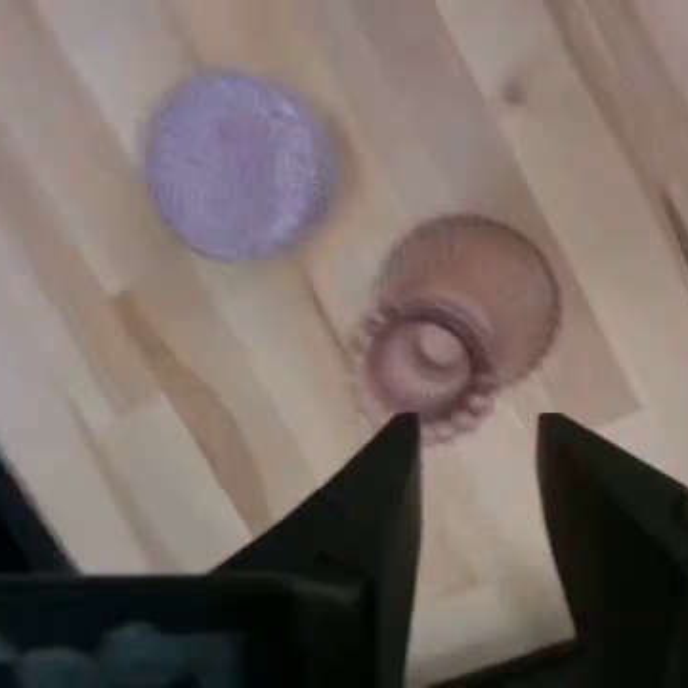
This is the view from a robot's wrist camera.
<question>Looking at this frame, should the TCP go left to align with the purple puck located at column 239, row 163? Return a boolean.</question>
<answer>True</answer>
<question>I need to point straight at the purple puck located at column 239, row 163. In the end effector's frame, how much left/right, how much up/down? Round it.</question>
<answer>Left: 0.07 m, then up: 0.04 m</answer>
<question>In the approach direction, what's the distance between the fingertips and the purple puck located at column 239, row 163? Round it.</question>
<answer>0.11 m</answer>
